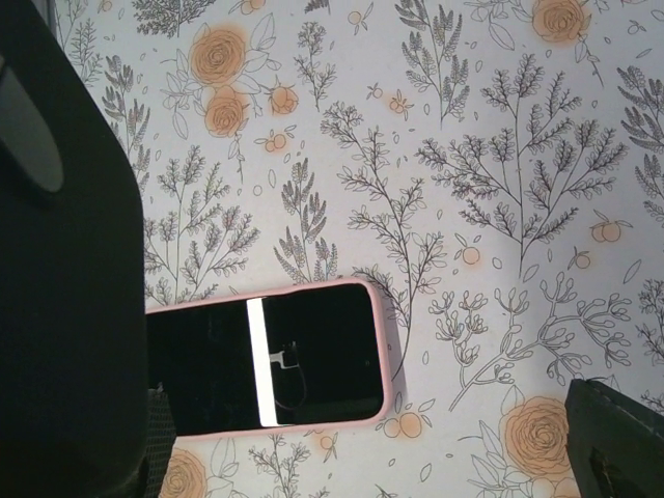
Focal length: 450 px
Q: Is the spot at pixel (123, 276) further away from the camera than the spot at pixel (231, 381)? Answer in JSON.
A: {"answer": false}
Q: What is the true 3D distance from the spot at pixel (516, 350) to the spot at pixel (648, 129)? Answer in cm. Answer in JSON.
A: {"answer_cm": 13.1}
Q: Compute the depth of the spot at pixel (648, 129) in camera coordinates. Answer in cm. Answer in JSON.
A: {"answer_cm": 21.4}
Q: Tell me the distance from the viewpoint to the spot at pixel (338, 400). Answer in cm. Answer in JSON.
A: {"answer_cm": 22.7}
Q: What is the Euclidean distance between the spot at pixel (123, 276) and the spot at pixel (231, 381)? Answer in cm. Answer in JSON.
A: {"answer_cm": 18.1}
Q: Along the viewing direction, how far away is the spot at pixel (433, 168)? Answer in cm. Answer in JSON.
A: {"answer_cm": 24.2}
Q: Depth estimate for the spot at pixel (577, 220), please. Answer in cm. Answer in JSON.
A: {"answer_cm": 21.7}
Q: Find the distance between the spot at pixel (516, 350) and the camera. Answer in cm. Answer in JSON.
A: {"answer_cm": 21.7}
